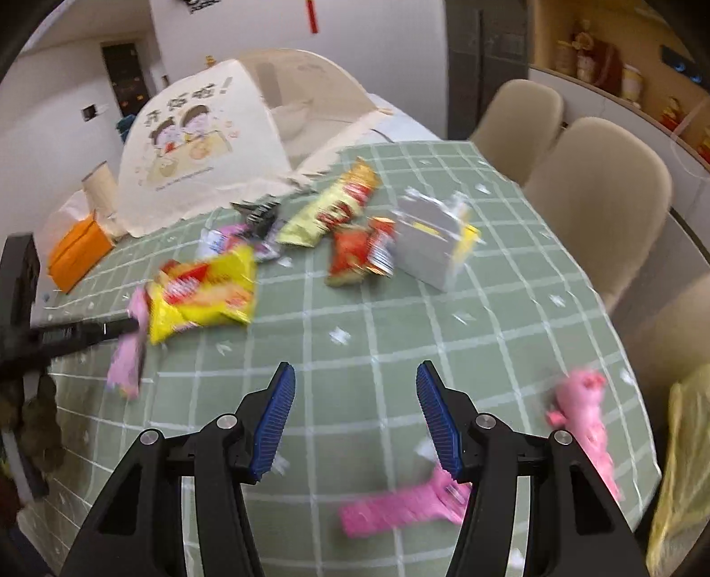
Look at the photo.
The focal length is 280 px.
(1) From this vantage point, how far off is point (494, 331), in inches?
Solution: About 7.8 in.
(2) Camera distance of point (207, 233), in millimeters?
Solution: About 327 mm.
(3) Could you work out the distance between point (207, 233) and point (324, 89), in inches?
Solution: About 18.6 in.
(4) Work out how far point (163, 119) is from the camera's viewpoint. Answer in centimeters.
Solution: About 32.8 cm.
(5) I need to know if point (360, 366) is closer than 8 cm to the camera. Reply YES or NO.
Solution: NO.
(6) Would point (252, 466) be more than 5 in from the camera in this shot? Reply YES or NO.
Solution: NO.
